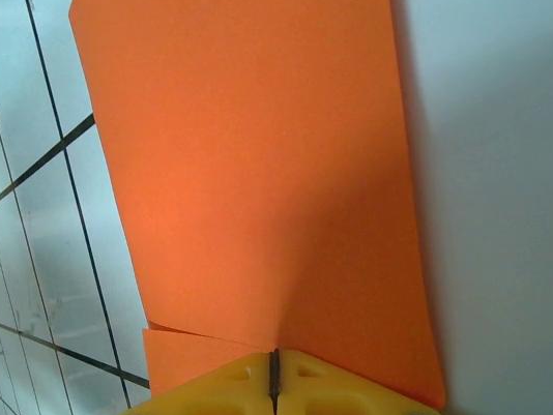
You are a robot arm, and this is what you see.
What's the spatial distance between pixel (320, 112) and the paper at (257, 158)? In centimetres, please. Straight line: 1.9cm.
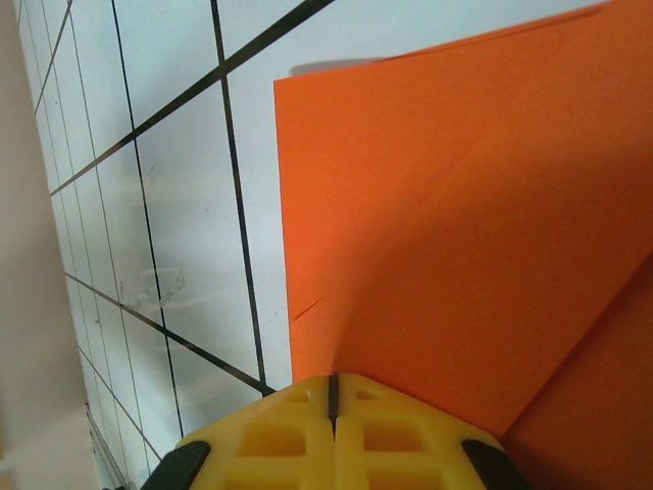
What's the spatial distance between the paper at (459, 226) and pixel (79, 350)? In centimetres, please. Straight line: 62.4cm.
